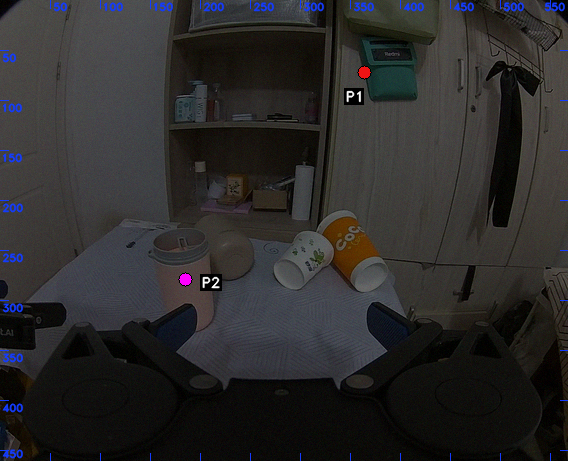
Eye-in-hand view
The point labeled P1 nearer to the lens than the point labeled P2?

no

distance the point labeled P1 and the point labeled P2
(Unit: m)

0.637 m

